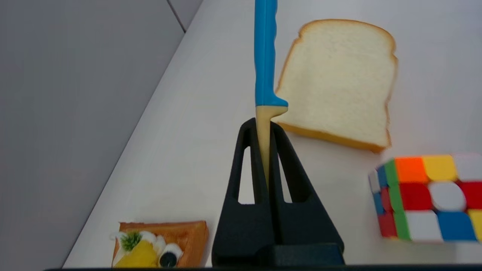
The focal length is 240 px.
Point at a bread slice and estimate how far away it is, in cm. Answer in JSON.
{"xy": [339, 81], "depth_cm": 23.2}
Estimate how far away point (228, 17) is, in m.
0.328
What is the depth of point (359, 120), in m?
0.216
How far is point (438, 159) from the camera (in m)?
0.163
